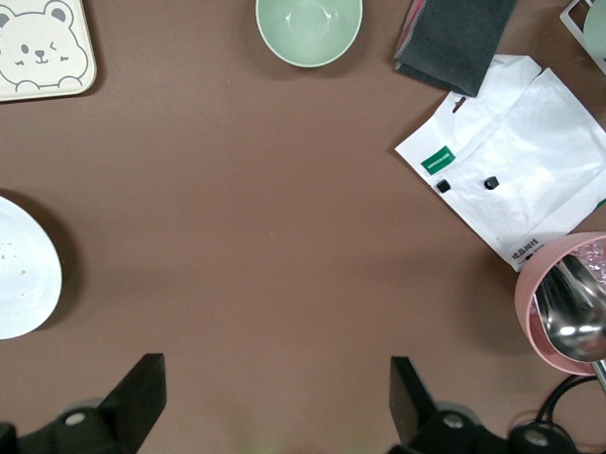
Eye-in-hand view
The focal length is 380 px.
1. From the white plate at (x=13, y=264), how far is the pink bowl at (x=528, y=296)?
71.3 centimetres
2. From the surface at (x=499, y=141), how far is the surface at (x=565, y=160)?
9.5 centimetres
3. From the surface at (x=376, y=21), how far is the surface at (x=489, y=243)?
33.9 centimetres
